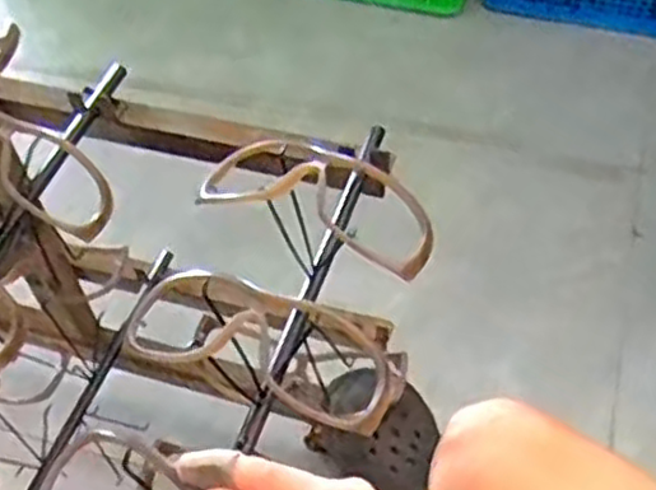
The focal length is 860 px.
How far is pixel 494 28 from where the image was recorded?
1.659 meters

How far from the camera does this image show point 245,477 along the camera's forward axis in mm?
371

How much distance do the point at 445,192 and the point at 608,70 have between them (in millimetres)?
464

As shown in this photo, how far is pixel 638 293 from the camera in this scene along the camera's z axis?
48.37 inches

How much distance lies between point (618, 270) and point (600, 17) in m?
0.791

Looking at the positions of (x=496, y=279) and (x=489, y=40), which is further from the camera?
(x=489, y=40)

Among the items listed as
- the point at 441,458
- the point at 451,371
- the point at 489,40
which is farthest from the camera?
the point at 489,40

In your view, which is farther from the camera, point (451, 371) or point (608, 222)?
point (608, 222)

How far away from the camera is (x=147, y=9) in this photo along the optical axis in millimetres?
1852

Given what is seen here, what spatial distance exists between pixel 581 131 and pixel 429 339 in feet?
1.727

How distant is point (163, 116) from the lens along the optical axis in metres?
0.685

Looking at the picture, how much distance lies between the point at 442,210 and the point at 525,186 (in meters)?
0.151

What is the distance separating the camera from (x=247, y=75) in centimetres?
147.5

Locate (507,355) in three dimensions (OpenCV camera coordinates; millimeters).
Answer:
(234, 144, 1123)

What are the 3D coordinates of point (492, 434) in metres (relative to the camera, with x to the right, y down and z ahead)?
(0.086, 0.100, 0.452)

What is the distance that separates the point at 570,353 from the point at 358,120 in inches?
20.22

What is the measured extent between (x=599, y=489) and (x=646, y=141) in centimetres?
106.1

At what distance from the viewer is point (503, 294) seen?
3.937 ft

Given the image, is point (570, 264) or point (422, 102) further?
point (422, 102)

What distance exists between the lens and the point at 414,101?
1.433 metres

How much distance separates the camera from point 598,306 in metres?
1.203

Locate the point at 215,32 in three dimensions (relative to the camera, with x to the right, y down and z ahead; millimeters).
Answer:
(-217, -410, 1680)

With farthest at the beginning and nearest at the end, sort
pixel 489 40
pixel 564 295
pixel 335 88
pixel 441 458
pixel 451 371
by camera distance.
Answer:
pixel 489 40 → pixel 335 88 → pixel 564 295 → pixel 451 371 → pixel 441 458
